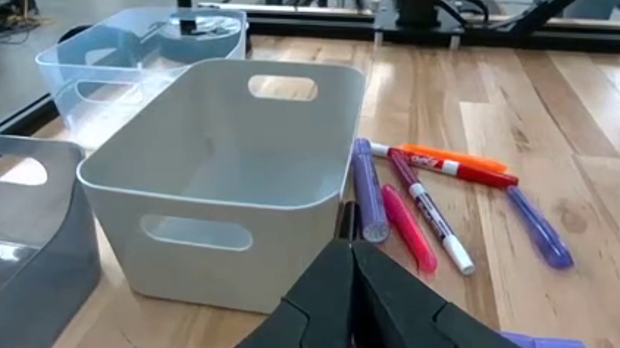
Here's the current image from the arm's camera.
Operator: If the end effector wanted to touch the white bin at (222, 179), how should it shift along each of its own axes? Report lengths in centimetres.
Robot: left: 9.0 cm, then down: 8.4 cm, then forward: 29.1 cm
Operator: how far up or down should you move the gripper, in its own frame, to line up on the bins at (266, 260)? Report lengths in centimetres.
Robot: down: 7.0 cm
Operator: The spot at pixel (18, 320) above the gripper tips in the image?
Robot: no
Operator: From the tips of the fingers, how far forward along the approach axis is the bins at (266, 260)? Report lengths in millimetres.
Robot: roughly 126 mm
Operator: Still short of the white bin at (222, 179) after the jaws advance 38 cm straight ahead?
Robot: no
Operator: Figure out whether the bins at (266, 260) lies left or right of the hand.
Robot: left
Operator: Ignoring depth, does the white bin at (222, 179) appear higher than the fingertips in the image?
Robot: yes
